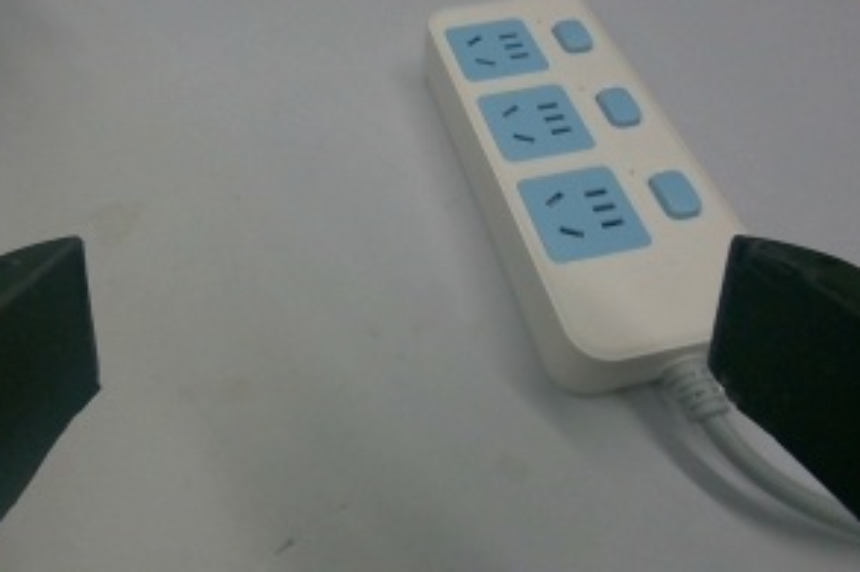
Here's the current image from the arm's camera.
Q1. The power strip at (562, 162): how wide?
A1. The power strip at (562, 162): about 7.3 centimeters.

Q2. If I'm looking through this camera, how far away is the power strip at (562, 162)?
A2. Close to 21.9 centimeters.

